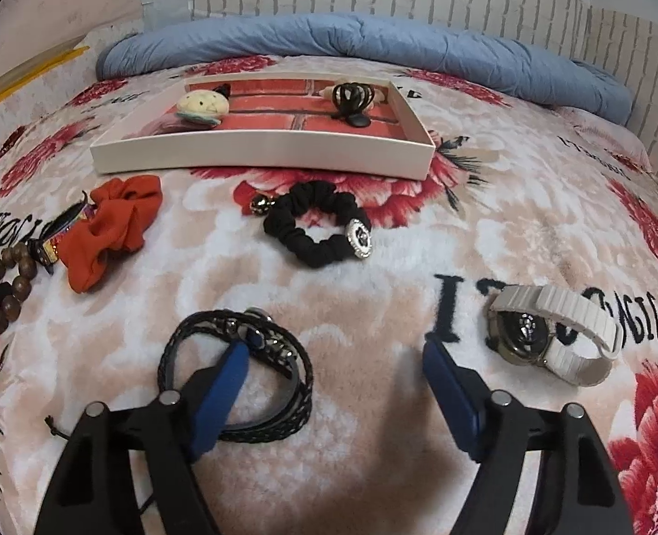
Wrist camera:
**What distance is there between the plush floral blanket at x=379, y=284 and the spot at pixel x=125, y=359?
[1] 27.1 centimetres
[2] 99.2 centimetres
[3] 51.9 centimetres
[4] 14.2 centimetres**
4

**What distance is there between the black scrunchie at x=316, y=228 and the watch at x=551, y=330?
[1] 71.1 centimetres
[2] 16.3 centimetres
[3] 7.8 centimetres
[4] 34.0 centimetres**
2

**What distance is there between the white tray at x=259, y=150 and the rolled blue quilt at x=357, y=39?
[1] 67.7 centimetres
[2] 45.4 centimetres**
1

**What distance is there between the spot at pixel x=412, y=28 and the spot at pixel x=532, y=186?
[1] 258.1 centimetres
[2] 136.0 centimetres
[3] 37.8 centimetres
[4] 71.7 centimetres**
4

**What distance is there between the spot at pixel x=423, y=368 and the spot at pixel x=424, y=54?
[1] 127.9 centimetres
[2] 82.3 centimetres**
2

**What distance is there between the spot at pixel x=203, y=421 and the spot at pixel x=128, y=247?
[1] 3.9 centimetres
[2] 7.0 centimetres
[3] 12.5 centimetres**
3

